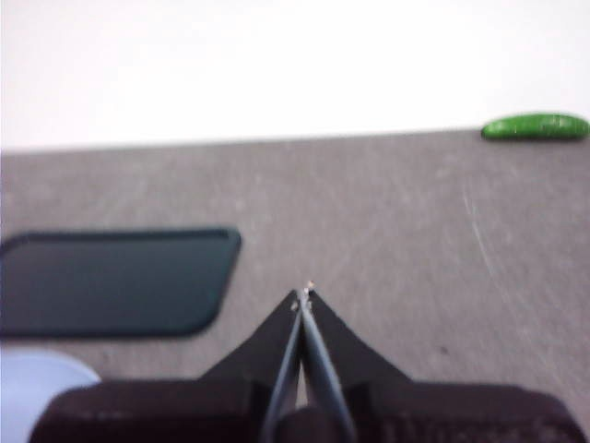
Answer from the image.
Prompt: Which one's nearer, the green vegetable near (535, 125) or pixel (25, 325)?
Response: Pixel (25, 325)

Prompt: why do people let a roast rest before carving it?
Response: resting lets the juices settle so the meat stays moist when you cut it.

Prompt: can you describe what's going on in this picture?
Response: a gripper is pointed out over a grey, slightly scuffed surface with a plain white background behind it. there's a dark flat tray-like item on the left, with part of a pale, rounded object below it. a green, elongated vegetable sits near the far edge on the right.

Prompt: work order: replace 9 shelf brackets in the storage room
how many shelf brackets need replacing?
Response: 9 shelf brackets

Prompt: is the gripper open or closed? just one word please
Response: closed

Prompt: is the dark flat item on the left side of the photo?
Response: yes, it's on the left side.

